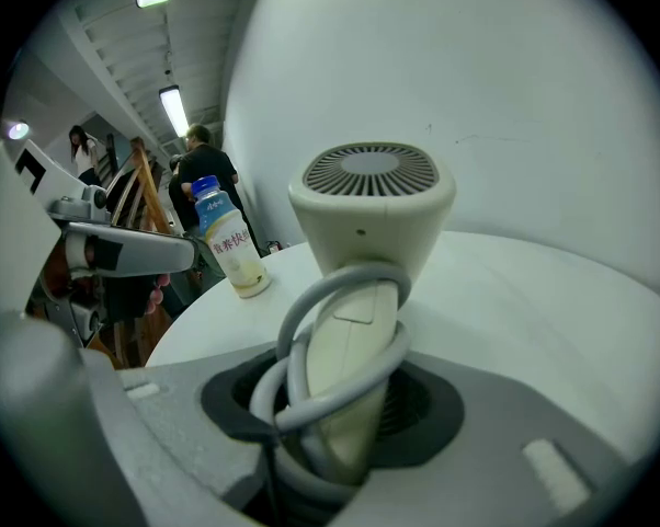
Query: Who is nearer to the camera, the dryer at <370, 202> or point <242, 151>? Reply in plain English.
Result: The dryer at <370, 202>, I think.
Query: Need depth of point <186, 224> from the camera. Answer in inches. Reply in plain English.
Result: About 62.6 in from the camera.
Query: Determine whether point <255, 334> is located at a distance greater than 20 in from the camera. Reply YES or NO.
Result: NO
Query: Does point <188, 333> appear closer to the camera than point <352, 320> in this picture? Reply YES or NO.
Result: NO
